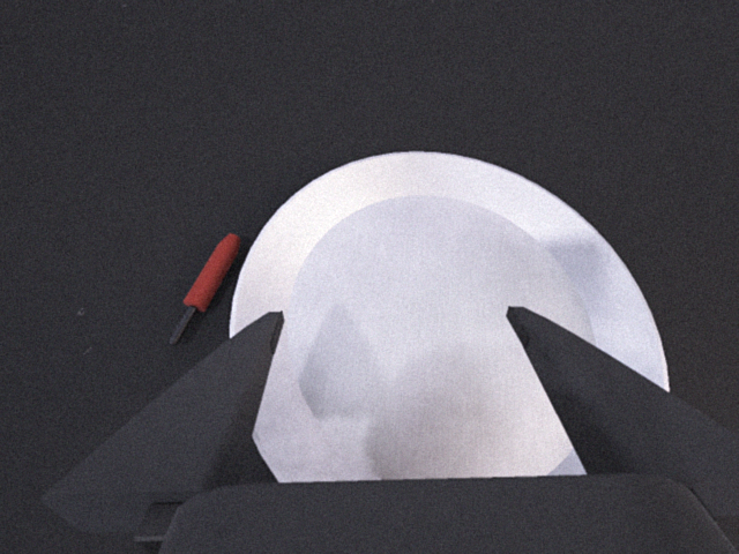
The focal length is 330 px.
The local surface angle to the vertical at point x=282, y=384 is 57 deg.
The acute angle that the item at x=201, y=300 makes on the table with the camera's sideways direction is 74 deg.
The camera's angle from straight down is 28 deg.
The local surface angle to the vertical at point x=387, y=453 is 90 deg.
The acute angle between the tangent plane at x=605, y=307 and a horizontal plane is 33 deg.
